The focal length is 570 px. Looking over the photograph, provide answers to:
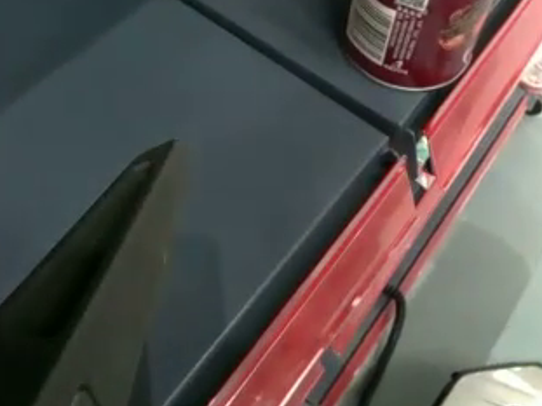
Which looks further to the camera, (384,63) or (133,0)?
(133,0)

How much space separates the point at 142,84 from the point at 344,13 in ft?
0.347

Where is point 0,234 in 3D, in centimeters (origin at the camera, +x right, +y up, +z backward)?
(-9.9, -1.2, -23.4)

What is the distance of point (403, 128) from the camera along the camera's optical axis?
0.847 feet

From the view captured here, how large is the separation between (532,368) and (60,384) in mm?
961

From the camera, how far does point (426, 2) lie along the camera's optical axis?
217mm

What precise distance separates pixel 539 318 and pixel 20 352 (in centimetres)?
126.6

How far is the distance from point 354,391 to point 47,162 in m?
0.942

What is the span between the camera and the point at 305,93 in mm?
266

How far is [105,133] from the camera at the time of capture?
255mm

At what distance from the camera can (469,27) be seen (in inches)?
9.22

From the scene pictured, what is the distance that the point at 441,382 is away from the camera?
1.103m

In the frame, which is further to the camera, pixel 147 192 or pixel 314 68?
pixel 314 68

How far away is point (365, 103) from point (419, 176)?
44mm

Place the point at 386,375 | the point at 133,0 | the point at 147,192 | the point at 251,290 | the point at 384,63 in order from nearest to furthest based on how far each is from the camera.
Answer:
the point at 147,192, the point at 251,290, the point at 384,63, the point at 133,0, the point at 386,375

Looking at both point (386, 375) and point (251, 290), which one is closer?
point (251, 290)

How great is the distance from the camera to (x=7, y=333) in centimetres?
8.6

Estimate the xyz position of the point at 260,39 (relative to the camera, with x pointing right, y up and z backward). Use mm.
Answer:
(-4, 79, -280)

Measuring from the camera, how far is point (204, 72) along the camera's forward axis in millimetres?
271

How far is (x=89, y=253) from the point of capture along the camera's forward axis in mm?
100

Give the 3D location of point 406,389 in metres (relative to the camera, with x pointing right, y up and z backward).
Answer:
(0.264, -0.362, -1.092)

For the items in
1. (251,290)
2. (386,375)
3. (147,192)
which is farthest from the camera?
(386,375)
